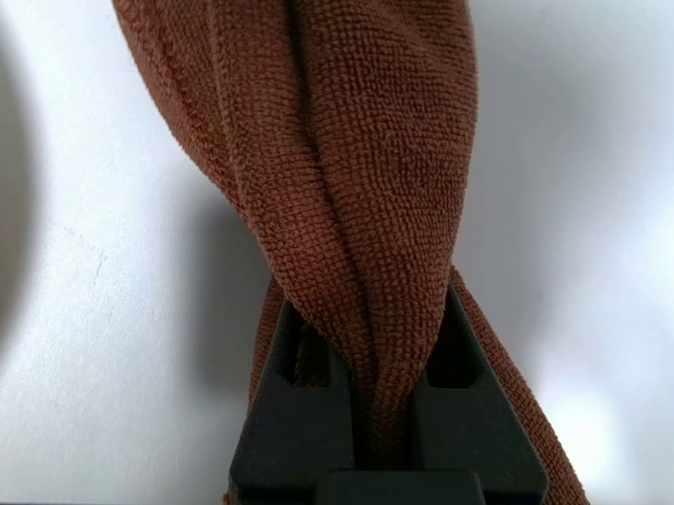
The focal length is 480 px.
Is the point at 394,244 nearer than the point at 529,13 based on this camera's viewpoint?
Yes

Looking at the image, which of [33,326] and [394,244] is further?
[33,326]

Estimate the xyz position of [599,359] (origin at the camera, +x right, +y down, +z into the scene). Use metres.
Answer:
(0.095, 0.039, 0.176)

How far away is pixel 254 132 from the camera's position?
0.088 metres

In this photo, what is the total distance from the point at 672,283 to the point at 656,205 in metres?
0.030

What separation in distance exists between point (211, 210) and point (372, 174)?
7.7 cm

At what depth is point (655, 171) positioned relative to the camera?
18.1cm

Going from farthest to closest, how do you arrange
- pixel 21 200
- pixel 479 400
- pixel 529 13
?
pixel 529 13
pixel 21 200
pixel 479 400

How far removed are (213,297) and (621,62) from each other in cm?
16.7

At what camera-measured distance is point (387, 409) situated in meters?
0.086

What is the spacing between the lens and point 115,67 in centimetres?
14.4

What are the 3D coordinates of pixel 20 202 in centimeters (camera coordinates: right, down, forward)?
(-9.3, -1.5, 13.7)

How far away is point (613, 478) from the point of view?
175 millimetres

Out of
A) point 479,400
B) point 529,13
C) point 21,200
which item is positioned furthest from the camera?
point 529,13

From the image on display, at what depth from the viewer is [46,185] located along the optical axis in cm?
13.9

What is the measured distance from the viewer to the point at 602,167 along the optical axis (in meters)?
0.178

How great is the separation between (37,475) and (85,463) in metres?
0.014

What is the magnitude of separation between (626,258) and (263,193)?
151 millimetres

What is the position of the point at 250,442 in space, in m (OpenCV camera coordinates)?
(-0.013, 0.030, 0.074)

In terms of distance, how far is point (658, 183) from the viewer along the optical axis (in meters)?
0.182

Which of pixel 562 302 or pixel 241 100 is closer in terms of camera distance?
pixel 241 100

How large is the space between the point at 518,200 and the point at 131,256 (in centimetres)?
13.1

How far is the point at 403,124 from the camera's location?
0.294 feet
